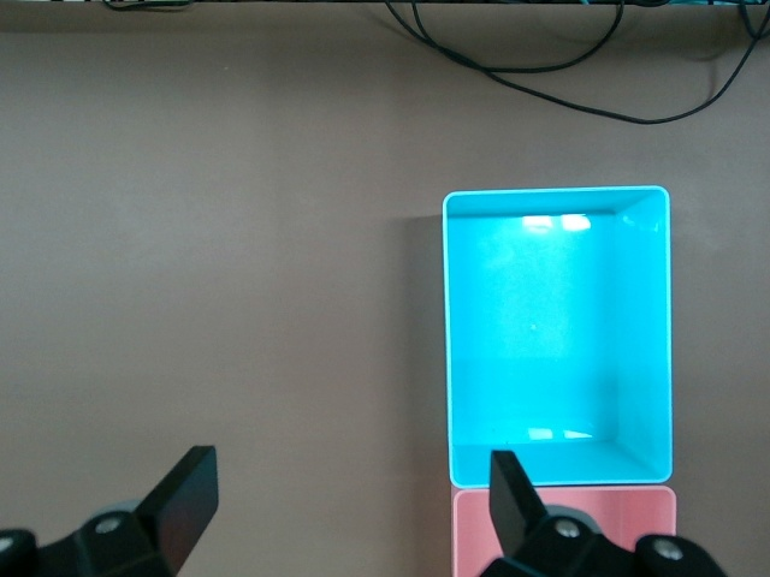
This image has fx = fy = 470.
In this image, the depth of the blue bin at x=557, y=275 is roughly 59.3 centimeters.
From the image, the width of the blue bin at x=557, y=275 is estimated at 24.9 centimeters.
